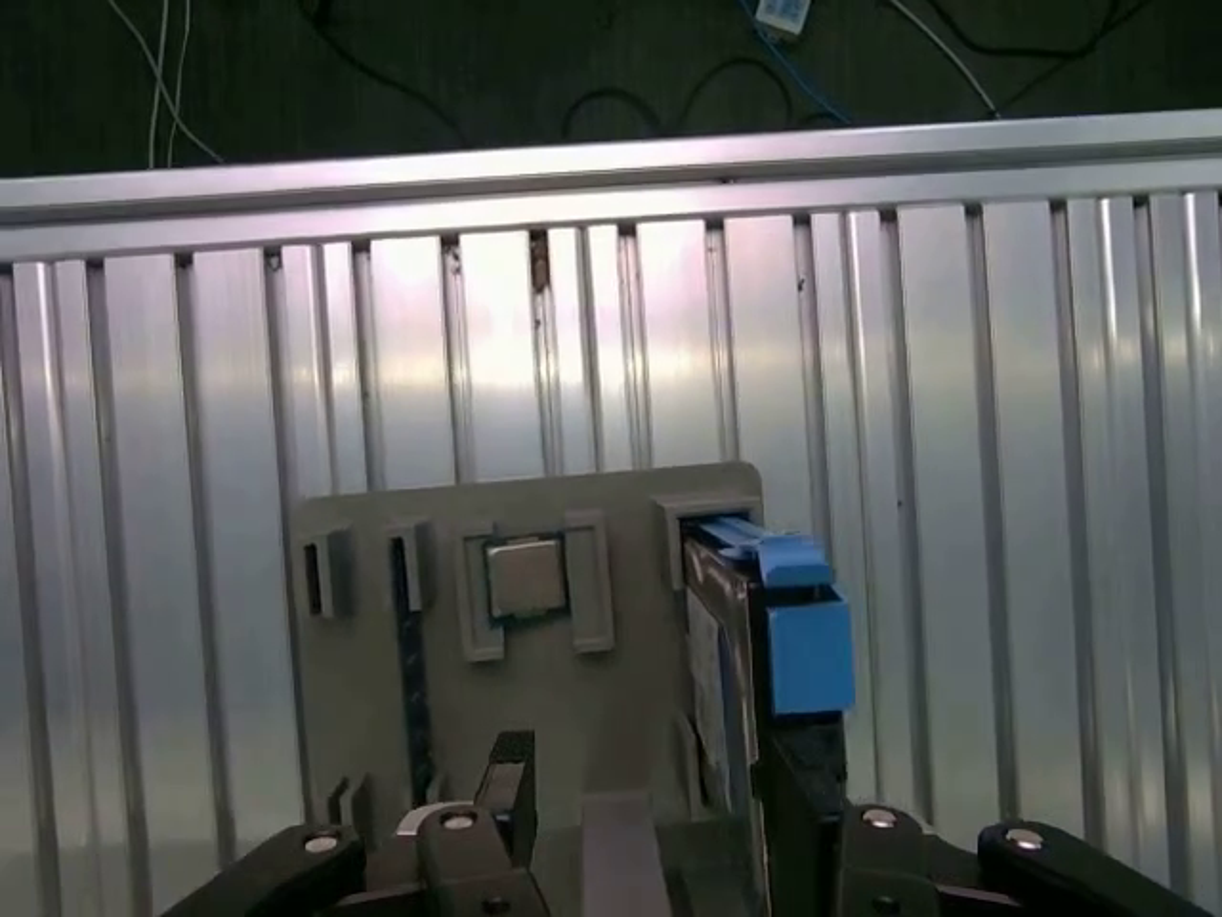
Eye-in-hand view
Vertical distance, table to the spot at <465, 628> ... 1.9 centimeters.
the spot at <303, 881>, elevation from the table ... 24.5 centimeters.
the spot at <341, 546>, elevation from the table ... 1.7 centimeters.
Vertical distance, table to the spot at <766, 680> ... 15.7 centimeters.
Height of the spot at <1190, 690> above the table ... 0.0 centimeters.
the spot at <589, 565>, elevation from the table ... 1.6 centimeters.
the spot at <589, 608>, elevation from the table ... 1.6 centimeters.
